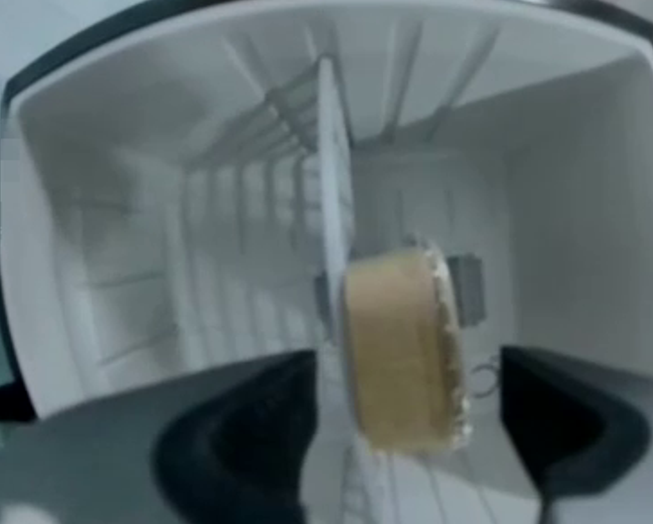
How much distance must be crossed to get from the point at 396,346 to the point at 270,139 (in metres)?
0.205

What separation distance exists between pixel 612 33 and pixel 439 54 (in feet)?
0.338

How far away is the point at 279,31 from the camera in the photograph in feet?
0.329

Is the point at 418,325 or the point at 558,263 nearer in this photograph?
the point at 418,325

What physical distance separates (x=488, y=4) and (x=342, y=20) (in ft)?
0.220

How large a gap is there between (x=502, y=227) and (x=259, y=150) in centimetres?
27.3

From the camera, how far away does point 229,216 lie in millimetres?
308

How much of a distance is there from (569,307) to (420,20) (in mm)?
237

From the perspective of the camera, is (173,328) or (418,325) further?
(173,328)

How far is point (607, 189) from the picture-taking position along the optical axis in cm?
11.1

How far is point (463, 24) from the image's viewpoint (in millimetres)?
84

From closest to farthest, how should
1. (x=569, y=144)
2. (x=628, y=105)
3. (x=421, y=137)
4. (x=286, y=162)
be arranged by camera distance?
(x=628, y=105) < (x=569, y=144) < (x=421, y=137) < (x=286, y=162)

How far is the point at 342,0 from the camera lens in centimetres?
8.3

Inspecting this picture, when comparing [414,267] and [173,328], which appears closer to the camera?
[414,267]

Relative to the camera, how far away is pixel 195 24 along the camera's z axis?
0.094m

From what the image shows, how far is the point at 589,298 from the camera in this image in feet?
0.473

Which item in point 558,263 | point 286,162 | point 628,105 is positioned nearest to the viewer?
point 628,105

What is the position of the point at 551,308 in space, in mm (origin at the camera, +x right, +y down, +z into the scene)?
(199, 52, 193)

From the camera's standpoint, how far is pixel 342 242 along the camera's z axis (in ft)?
0.429

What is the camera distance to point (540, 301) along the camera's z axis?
0.687ft

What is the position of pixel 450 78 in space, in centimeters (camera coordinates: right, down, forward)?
(7.0, -11.2, 12.9)

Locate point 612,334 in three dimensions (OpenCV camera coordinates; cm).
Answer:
(19.4, 6.3, 12.4)

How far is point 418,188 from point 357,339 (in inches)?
8.15
